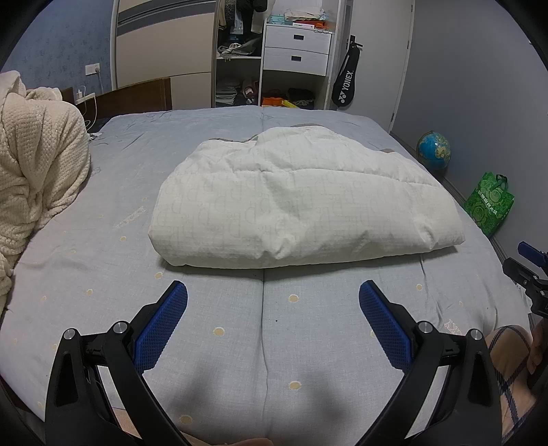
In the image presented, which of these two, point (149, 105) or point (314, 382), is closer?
point (314, 382)

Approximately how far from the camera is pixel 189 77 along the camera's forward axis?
118.5cm

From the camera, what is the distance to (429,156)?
1.181 metres

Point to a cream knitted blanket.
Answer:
[38,178]

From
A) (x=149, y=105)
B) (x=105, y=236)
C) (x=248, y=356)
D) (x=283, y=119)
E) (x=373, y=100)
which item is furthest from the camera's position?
(x=373, y=100)

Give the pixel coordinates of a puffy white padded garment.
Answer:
[301, 199]

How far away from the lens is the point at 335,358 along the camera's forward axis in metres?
0.163

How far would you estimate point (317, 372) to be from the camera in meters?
0.153

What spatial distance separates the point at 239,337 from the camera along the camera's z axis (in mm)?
175

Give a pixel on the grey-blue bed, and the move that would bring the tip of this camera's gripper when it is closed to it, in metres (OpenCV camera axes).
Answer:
[103,261], offset (-0.226, 0.015, 0.076)

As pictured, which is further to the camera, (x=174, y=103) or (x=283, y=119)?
(x=174, y=103)

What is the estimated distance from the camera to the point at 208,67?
3.799 ft

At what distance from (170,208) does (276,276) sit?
13.9cm

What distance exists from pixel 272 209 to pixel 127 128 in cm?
86.0

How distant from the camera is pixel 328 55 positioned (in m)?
1.187

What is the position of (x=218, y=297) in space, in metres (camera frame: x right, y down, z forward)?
(-0.060, 0.077, 0.205)

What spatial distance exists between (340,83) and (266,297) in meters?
2.099

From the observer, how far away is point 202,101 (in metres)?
1.330

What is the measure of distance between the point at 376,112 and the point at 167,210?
7.840ft

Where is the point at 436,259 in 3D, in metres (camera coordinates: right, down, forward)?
(0.261, 0.058, 0.263)
